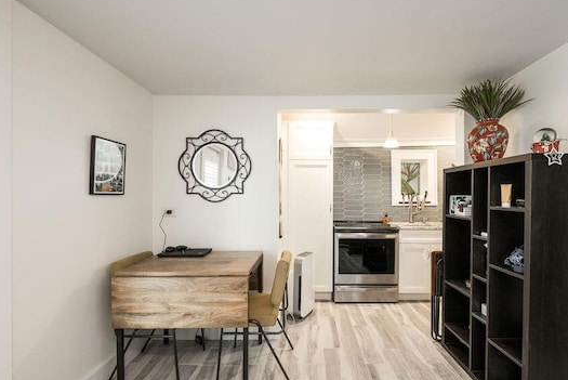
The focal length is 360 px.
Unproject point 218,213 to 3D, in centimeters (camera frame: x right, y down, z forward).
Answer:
(-65, 24, 362)

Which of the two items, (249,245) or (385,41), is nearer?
(385,41)

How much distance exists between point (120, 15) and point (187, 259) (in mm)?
1872

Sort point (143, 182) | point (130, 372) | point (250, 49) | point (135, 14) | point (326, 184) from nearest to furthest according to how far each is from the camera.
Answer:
point (135, 14)
point (250, 49)
point (130, 372)
point (143, 182)
point (326, 184)

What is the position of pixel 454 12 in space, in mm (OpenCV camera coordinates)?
(914, -947, 1874)

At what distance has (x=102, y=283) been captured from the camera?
8.96ft

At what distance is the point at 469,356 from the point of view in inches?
106

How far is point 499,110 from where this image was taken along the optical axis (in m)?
2.67

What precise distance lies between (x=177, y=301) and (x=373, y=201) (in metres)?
3.39

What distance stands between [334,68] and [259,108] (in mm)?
1078

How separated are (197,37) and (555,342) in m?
2.79

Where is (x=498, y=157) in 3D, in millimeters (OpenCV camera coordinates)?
(1632, -247, 2627)

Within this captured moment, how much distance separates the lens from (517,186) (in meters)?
2.49

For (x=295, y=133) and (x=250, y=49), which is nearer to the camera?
(x=250, y=49)

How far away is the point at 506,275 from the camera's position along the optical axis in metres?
2.41

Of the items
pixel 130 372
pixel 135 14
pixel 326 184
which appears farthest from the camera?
pixel 326 184

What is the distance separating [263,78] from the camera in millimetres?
3048

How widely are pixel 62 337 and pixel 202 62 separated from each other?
206 cm

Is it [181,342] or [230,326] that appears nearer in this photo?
[230,326]

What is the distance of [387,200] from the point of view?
16.8 ft

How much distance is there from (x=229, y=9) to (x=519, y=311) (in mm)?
2674

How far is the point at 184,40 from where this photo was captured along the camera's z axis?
236 cm

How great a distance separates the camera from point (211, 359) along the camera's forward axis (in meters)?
3.11
